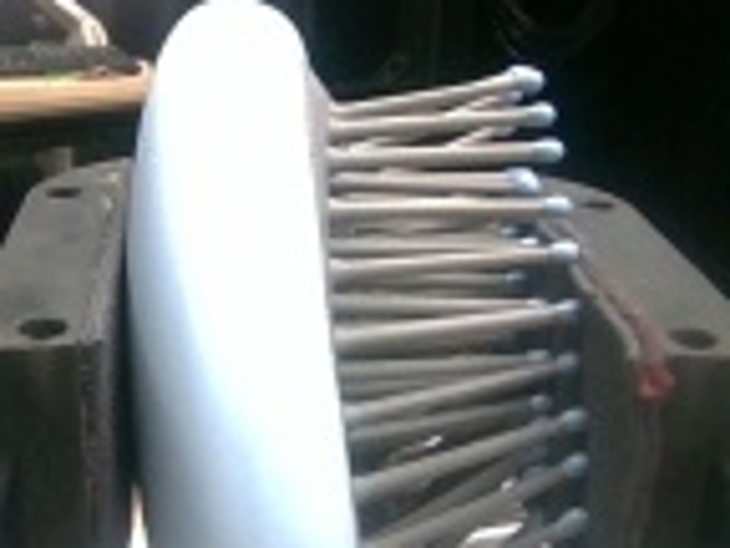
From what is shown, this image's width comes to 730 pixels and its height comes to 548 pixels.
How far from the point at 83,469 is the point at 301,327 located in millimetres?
20

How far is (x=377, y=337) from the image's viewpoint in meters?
0.099

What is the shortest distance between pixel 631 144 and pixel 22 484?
4.932 ft

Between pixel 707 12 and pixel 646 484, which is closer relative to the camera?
pixel 646 484

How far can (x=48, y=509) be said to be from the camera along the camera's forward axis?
82 mm

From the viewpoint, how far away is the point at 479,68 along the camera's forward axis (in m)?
1.658

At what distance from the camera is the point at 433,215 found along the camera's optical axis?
109mm

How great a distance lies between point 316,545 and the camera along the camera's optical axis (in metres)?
0.081

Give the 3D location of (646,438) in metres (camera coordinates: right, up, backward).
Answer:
(0.021, -0.013, -0.086)

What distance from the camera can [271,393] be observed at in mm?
83

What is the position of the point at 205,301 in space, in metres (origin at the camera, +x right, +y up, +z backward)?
(-0.013, -0.002, -0.086)

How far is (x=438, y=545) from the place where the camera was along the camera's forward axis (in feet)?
0.310

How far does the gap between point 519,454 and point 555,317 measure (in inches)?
0.50

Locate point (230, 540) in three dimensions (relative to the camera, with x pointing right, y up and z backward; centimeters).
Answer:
(-1.0, -2.0, -8.1)

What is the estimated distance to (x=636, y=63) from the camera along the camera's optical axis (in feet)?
4.926

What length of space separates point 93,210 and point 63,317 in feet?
0.077

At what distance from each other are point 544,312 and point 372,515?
0.078 feet

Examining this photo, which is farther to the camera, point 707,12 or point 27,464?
point 707,12

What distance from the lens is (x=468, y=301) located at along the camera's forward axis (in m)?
0.103
